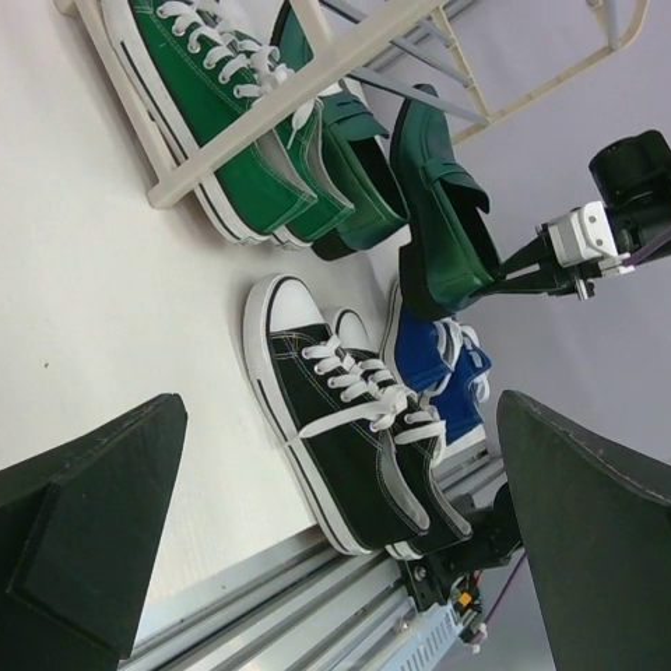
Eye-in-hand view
Query: Relative to the camera, what is the 3D location of the dark green loafer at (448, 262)? Give three values in centimeters along the axes x right, y down, z forward.
Result: (12.1, -8.0, 58.8)
